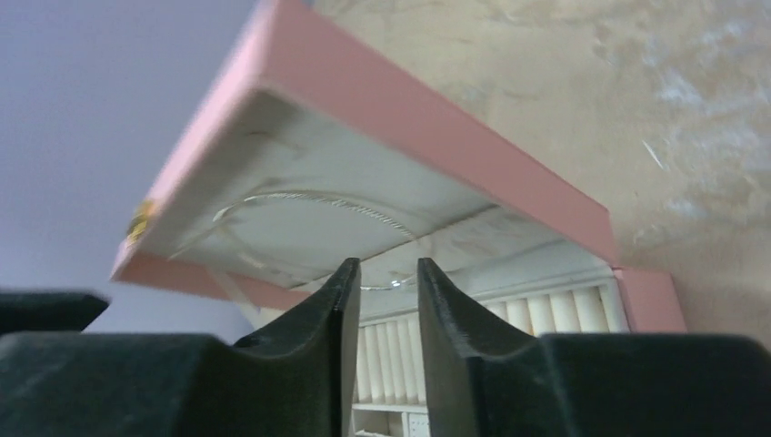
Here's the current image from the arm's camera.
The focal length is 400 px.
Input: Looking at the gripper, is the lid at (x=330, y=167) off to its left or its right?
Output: left
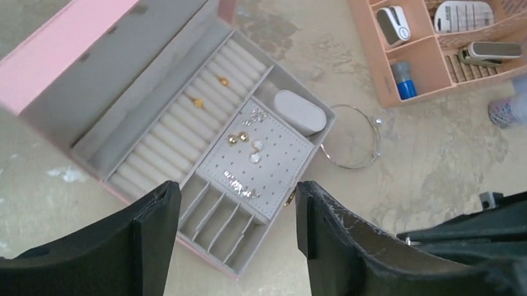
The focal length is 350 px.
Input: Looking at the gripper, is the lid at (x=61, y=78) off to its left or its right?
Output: left
